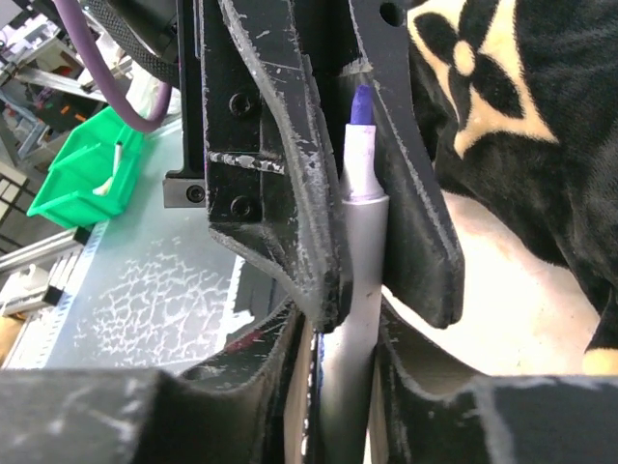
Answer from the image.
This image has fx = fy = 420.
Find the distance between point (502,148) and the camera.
27 cm
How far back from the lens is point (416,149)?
8 cm
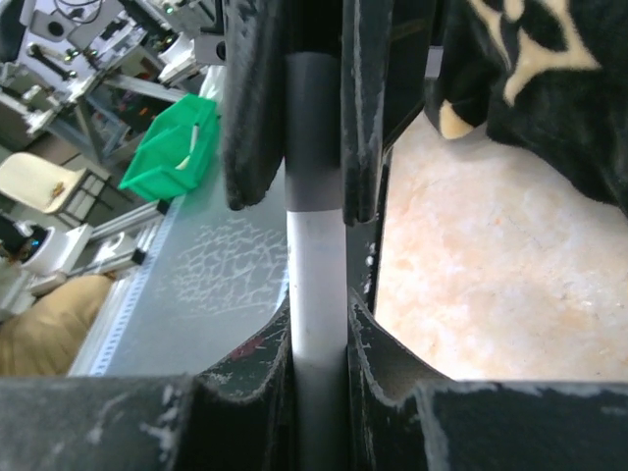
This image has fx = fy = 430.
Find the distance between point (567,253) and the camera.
34 cm
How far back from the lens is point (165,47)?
145 cm
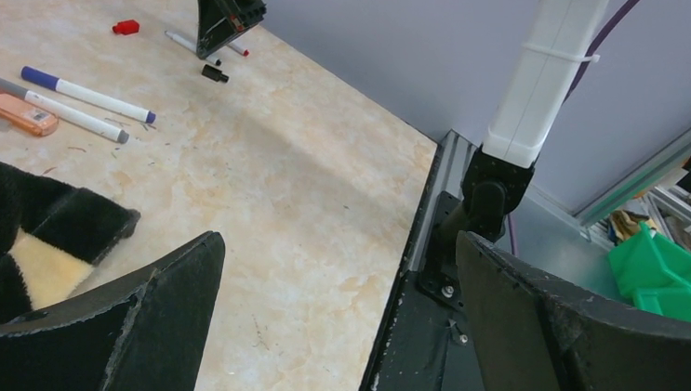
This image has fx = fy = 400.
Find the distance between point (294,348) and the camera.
33 cm
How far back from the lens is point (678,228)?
107 cm
